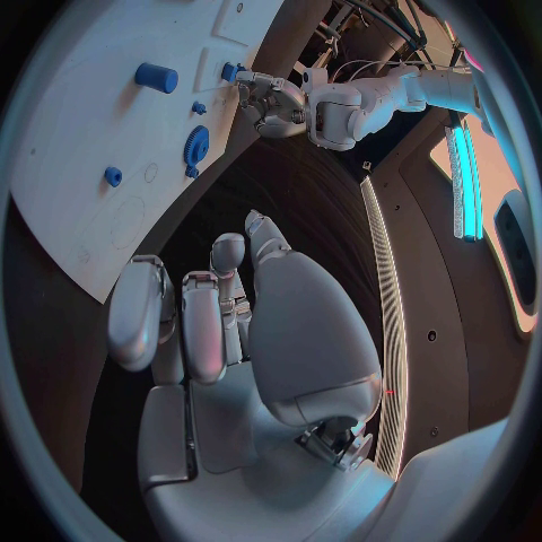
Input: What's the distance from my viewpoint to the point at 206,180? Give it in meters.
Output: 0.4 meters
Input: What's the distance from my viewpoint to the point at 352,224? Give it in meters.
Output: 1.7 meters
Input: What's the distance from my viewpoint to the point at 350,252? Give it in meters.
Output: 1.4 meters
